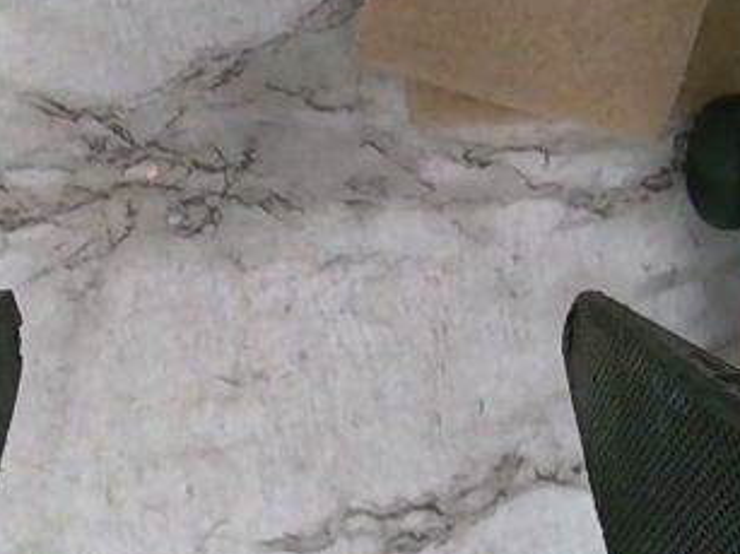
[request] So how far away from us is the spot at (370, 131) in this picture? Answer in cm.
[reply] Around 30.7 cm.
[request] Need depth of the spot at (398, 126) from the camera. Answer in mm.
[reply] Around 308 mm.
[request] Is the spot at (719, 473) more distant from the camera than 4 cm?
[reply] Yes.
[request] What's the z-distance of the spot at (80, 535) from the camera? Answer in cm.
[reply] Around 28.4 cm.
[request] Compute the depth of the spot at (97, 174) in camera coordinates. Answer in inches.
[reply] Around 11.8 in.
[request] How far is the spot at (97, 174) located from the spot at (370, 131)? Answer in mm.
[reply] Around 89 mm.
